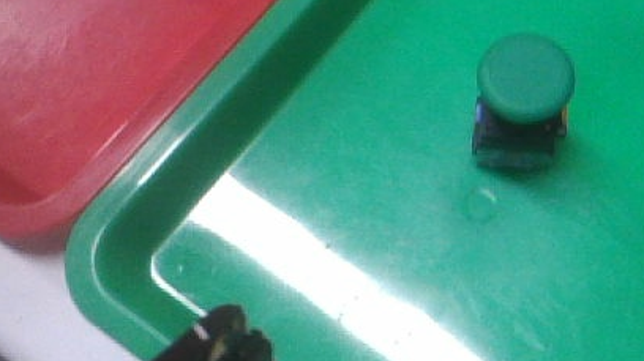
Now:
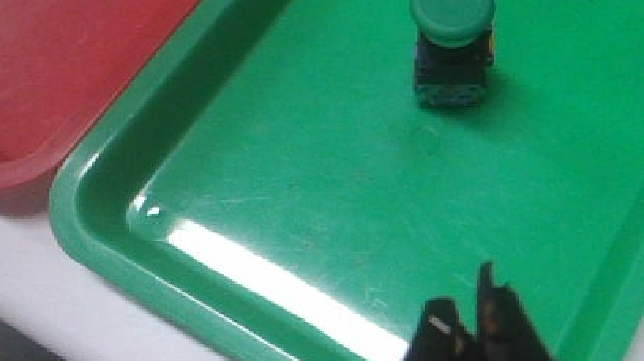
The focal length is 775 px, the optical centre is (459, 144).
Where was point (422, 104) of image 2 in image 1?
[479, 165]
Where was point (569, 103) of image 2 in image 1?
out of view
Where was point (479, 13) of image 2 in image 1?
[554, 92]
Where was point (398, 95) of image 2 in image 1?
[454, 150]
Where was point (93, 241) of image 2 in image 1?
[110, 301]
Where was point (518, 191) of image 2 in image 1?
[580, 275]
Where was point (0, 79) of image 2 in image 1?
[28, 99]
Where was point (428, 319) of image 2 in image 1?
on the gripper
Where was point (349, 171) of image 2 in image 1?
[393, 235]
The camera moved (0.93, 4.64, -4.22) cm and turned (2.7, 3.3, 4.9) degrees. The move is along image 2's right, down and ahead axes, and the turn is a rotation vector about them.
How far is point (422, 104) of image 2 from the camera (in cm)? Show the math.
In image 1: (479, 165)
Lens distortion: small
Corrected for the turn = (479, 165) rotated by (-2.7, -3.3, -4.9) degrees = (438, 202)
Parallax in y = 202 − 104 = 98 px
Pixels from centre = 202 − 144 = 58 px
Depth = (focal length × move down − pixels from centre × move ahead) ÷ parallax = (775 × 4.64 − 58 × (-4.22)) ÷ 98 = (3596 − (-244.76)) ÷ 98 = 3840.76 ÷ 98 = 39.2 cm
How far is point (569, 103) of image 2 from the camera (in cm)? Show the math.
In image 1: out of view, so can't triangulate
Estimated depth ≈ 40.4 cm
